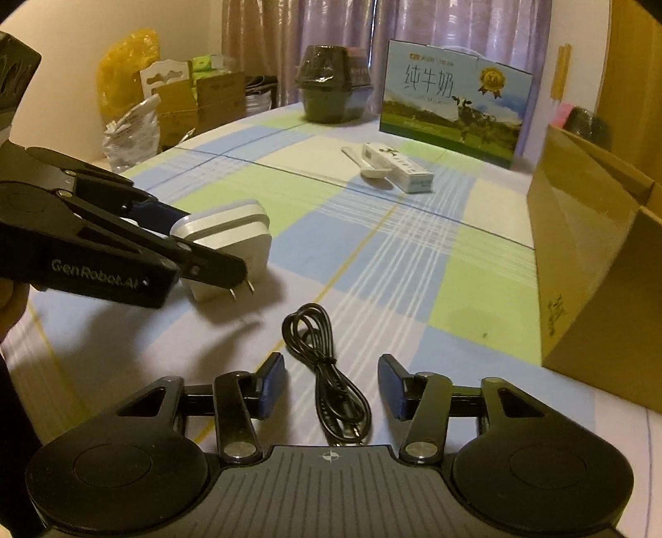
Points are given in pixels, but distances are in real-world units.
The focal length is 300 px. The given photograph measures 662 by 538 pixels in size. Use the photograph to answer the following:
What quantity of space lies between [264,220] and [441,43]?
1494mm

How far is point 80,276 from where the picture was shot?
0.073m

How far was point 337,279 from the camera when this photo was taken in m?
0.232

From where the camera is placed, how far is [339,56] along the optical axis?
48.1 centimetres

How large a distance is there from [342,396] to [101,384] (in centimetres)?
14.7

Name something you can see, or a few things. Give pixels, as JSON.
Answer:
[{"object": "cable", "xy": [327, 373]}]

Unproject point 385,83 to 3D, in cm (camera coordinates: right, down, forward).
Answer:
(10.9, -38.8, 49.6)

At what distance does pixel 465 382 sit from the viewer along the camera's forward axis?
16.8 centimetres

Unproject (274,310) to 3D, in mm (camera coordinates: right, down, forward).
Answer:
(-36, 17, 204)

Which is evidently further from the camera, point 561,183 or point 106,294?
point 561,183

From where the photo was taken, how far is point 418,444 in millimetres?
59

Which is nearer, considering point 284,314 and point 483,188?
point 284,314

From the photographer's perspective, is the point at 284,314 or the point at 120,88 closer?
the point at 284,314

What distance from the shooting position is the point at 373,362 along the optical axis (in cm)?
17.8

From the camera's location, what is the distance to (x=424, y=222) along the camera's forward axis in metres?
0.310

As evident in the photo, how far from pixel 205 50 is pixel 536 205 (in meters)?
2.122

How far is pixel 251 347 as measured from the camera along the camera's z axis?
7.08 inches

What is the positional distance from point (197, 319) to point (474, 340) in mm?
188
